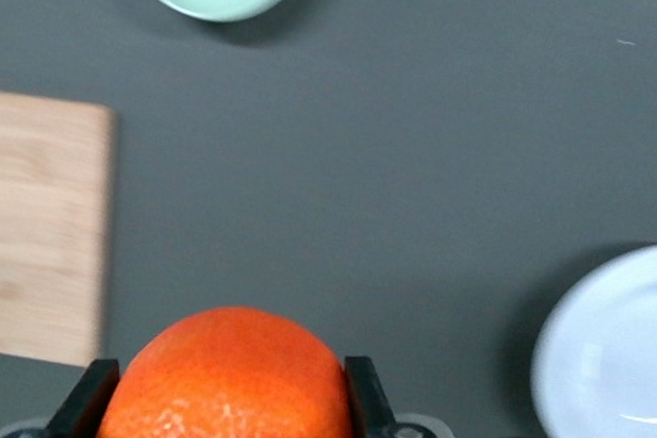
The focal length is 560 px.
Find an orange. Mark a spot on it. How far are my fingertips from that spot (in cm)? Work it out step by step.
Where the fingertips would meet: pixel (232, 407), depth ≈ 16.4 cm
Orange: pixel (219, 434), depth ≈ 12.0 cm
Forward = object depth - fingertip depth = 12.0 - 16.4 = -4.4 cm
Right of the fingertips ≈ 0.0 cm
Down from the fingertips ≈ -1.1 cm
Total distance = √(forward² + right² + down²) = √((-4.4)² + 0.0² + (-1.1)²) = 4.5 cm
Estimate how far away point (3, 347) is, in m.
0.522
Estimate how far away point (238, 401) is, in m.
0.125
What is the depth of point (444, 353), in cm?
49.5
